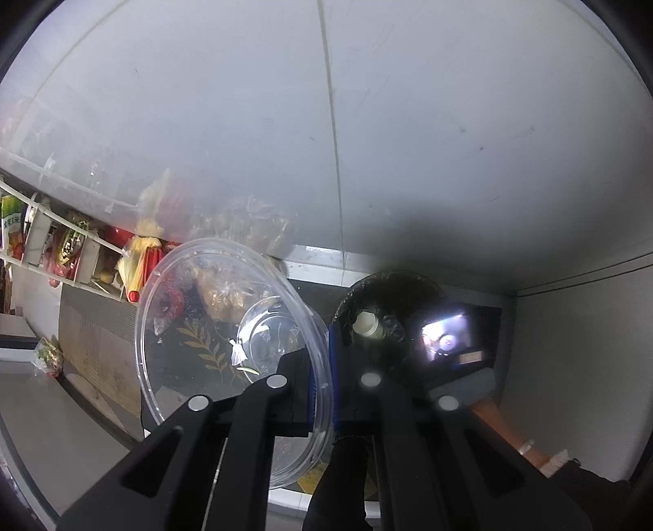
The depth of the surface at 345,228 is 17.1 in.
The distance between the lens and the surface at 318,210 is 14.8 in.
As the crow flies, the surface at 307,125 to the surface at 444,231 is 10.6 in.
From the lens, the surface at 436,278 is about 26.8 in away.
